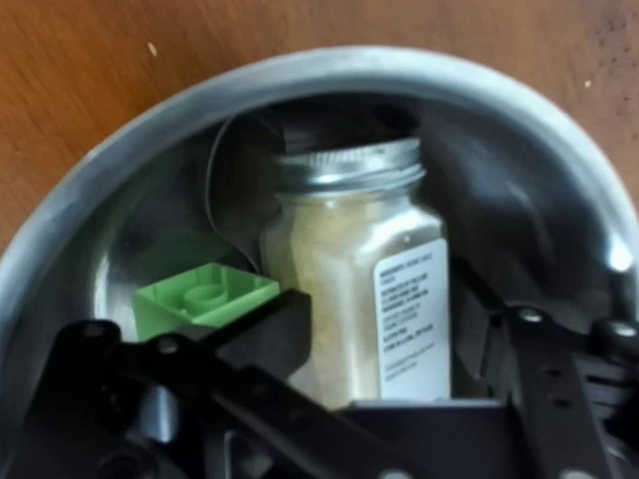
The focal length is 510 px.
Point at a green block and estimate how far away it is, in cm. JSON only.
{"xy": [204, 297], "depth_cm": 14.9}
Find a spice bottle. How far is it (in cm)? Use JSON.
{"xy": [351, 235], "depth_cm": 14.1}
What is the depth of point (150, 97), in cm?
16.1
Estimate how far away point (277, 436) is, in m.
0.08
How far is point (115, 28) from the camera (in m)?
0.15
